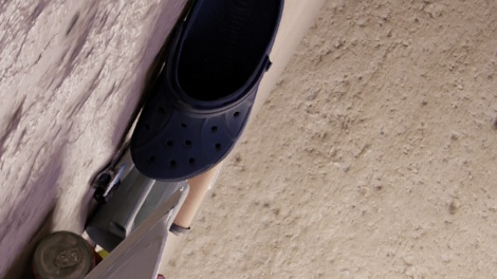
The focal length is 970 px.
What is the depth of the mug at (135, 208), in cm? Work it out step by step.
Edge pixels: (104, 250), (185, 181)
Physical span ~ 11.9 cm
Apparent span = sqrt((185 - 104)**2 + (250 - 181)**2) = 106 px
Depth = focal length * physical span / apparent span = 970 * 11.9 / 106 = 108.9 cm
